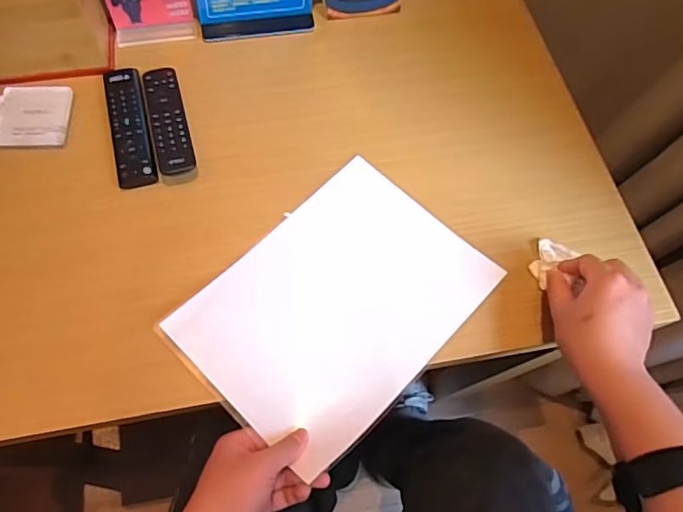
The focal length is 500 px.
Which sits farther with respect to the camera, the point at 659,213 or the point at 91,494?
the point at 91,494

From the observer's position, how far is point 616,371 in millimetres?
442

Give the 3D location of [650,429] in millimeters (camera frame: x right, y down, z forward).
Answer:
(227, 130, 404)

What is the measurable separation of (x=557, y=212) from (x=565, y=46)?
0.331 meters

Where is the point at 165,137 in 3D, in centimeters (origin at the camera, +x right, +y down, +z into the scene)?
(-20.4, -13.7, 56.0)

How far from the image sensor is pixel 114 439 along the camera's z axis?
0.944 metres

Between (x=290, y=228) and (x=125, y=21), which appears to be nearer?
(x=290, y=228)

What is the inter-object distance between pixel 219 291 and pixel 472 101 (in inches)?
14.78

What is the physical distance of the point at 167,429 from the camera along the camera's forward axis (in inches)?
38.22

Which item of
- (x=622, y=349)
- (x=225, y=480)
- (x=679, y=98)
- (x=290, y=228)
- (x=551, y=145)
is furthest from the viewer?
(x=679, y=98)

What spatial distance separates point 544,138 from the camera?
608 mm

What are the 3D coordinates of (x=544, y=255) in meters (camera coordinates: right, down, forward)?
(0.209, 0.000, 0.557)

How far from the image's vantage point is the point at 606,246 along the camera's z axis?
57.1 cm

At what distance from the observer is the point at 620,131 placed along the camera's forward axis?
0.762 m

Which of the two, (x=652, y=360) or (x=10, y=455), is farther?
(x=10, y=455)

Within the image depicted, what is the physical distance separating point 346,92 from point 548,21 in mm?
351

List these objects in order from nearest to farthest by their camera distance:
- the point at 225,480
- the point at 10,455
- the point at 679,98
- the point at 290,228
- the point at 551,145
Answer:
the point at 225,480 < the point at 290,228 < the point at 551,145 < the point at 679,98 < the point at 10,455

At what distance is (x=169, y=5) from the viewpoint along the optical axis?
615 mm

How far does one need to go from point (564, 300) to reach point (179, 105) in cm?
46.7

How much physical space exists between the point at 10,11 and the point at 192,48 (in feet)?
0.683

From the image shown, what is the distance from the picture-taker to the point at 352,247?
0.552 metres

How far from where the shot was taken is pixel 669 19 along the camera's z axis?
66.7 cm

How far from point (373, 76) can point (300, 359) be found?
1.213ft
